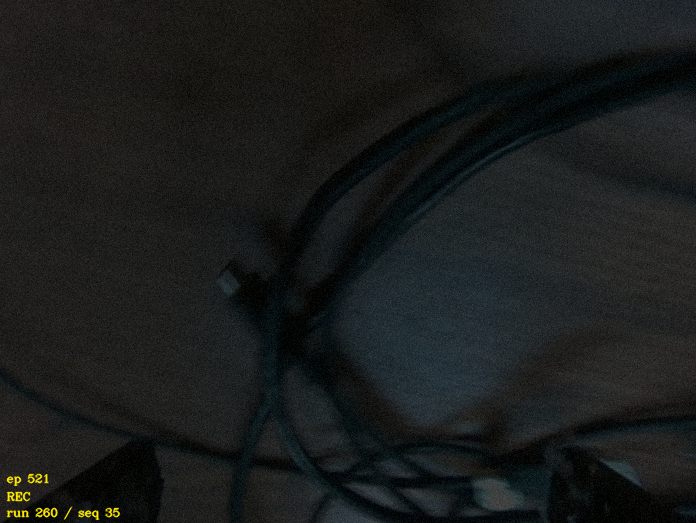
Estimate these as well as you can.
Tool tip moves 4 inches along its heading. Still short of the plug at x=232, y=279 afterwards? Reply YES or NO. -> NO
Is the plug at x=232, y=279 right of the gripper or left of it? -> left
